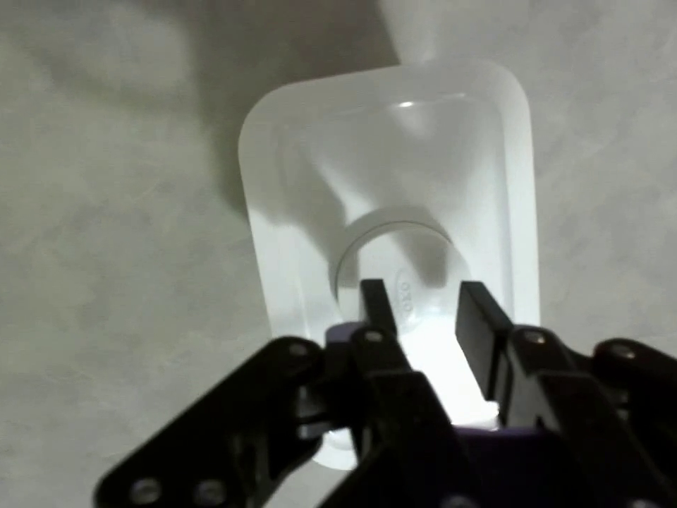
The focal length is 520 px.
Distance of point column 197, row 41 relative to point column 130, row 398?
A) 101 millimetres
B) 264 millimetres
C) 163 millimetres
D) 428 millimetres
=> B) 264 millimetres
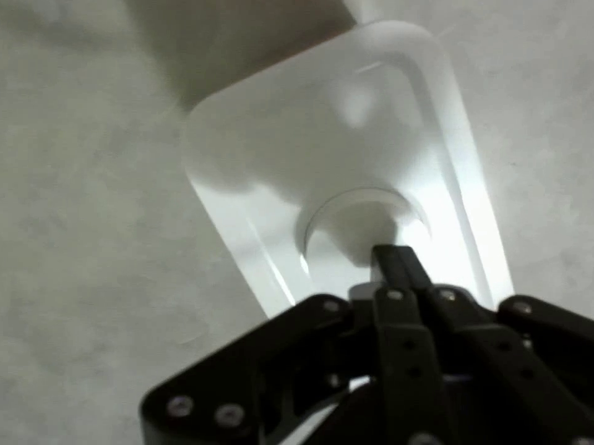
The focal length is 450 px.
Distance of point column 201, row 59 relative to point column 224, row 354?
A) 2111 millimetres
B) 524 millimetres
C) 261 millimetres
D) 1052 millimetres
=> C) 261 millimetres
